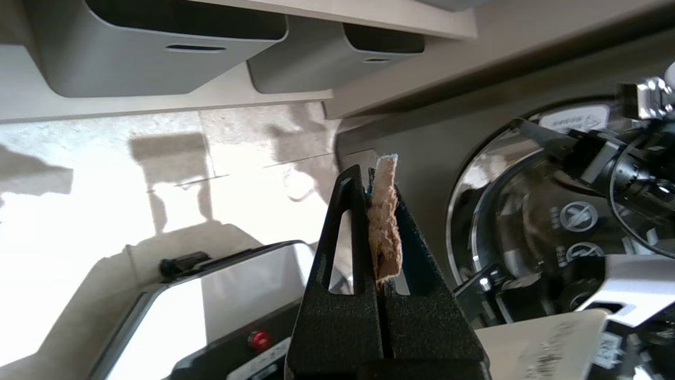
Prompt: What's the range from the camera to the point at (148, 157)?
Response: 731 mm

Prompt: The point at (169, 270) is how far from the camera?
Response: 566 mm

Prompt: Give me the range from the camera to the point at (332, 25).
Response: 641 mm

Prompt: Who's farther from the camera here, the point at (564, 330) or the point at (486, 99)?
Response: the point at (486, 99)

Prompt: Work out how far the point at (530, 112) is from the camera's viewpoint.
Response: 701 mm

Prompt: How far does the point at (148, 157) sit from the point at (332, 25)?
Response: 430 mm

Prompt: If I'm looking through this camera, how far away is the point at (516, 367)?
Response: 288 mm

